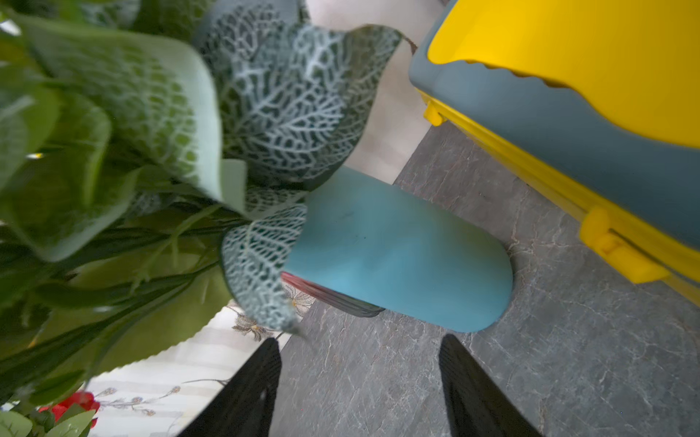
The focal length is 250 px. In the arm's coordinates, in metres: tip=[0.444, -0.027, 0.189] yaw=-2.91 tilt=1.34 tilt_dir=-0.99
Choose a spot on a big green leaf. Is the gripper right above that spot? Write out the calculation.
Big green leaf: at (256, 246)
Going straight down, the gripper lands at: (570, 392)
Gap right in the image ≈ -0.007 m
Gap up in the image ≈ 0.031 m
Image right, in the arm's axes = (cos(yaw), sin(yaw)) = (cos(-2.91), sin(-2.91)) = (-0.973, -0.230)
Image up, in the arm's axes = (-sin(yaw), cos(yaw)) = (0.230, -0.973)
Move = gap right * image right + gap up * image up = -0.007 * (-0.973, -0.230) + 0.031 * (0.230, -0.973) = (0.014, -0.029) m
New position = tip + move = (0.444, -0.027) + (0.014, -0.029) = (0.458, -0.056) m
Distance to move = sqrt(0.014^2 + (-0.029)^2) = 0.032 m
Lined up (within 0.02 m)? 0.032 >= 0.02, so no
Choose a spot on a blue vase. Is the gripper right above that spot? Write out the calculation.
Blue vase: at (382, 248)
Going straight down, the gripper lands at: (570, 392)
Gap right in the image ≈ -0.014 m
Gap up in the image ≈ 0.062 m
Image right, in the arm's axes = (cos(yaw), sin(yaw)) = (cos(-2.91), sin(-2.91)) = (-0.973, -0.230)
Image up, in the arm's axes = (-sin(yaw), cos(yaw)) = (0.230, -0.973)
Move = gap right * image right + gap up * image up = -0.014 * (-0.973, -0.230) + 0.062 * (0.230, -0.973) = (0.028, -0.057) m
New position = tip + move = (0.444, -0.027) + (0.028, -0.057) = (0.472, -0.084) m
Distance to move = sqrt(0.028^2 + (-0.057)^2) = 0.064 m
Lined up (within 0.02 m)? 0.064 >= 0.02, so no
